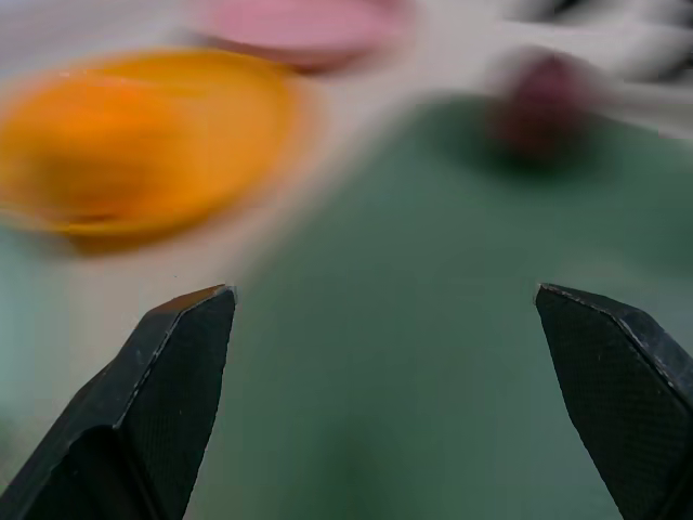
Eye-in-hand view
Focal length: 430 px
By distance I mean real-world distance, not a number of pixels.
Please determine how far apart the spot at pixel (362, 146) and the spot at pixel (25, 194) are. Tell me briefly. About 19 cm apart.
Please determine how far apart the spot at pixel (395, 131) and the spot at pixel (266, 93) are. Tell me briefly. About 10 cm apart.
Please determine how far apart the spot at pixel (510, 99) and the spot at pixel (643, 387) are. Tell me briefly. About 20 cm apart.
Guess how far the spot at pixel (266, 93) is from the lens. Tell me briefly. 31 cm, roughly.
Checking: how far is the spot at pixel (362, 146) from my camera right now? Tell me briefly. The depth is 28 cm.
